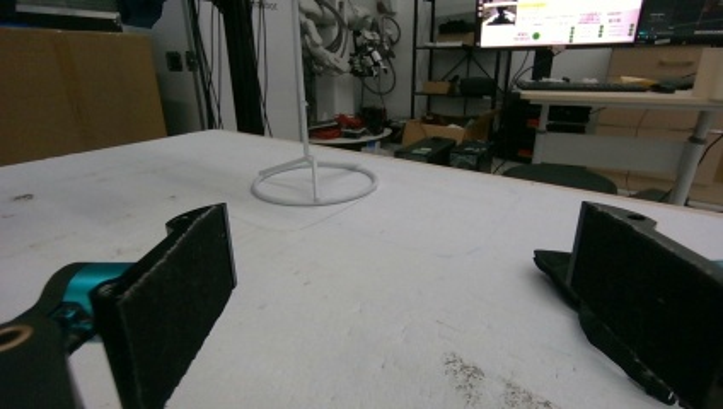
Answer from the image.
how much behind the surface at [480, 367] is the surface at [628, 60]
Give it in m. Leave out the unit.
1.82
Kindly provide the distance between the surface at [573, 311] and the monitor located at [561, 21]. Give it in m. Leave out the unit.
1.64
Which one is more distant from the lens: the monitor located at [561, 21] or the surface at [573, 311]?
monitor located at [561, 21]
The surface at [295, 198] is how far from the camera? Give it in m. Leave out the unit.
0.37
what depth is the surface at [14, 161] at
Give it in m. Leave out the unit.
1.55
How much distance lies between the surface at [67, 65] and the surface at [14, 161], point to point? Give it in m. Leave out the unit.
0.46
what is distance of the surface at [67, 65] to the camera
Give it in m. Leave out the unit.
1.61
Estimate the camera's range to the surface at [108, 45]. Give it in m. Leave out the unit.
1.70
